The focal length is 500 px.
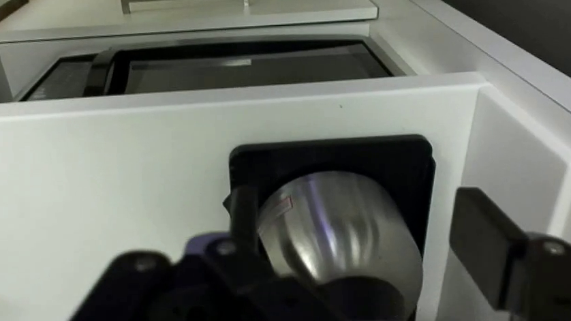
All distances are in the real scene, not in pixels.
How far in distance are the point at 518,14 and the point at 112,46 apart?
2.140ft

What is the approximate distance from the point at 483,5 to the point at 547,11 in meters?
0.166

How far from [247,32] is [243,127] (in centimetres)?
42.3

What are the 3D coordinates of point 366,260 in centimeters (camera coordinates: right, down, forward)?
(7.4, 9.2, 46.1)

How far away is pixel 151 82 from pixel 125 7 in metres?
0.264

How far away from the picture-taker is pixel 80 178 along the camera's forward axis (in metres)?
0.514

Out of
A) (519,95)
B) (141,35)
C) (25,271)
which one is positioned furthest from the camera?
(141,35)

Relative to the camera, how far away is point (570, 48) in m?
0.642

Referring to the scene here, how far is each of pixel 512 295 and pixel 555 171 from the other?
1.029ft

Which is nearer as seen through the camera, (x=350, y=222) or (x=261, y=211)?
(x=350, y=222)

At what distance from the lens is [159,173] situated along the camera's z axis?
0.521m

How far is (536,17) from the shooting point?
2.312 feet

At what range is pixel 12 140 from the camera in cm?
48.3

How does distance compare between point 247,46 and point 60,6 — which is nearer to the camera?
point 247,46

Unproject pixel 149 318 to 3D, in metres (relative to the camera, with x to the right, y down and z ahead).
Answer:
(-0.028, 0.033, 0.103)

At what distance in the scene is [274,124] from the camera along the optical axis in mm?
511

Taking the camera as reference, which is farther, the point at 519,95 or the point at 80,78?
the point at 80,78

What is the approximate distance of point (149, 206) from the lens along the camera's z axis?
1.774 ft

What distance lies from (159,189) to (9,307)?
0.833ft

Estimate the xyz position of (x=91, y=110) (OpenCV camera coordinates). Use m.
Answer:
(-0.191, -0.049, 0.484)

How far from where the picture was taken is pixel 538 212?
434mm

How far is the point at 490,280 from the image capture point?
143 mm

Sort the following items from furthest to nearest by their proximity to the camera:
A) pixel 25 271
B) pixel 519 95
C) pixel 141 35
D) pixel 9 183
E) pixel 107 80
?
pixel 141 35, pixel 107 80, pixel 25 271, pixel 9 183, pixel 519 95
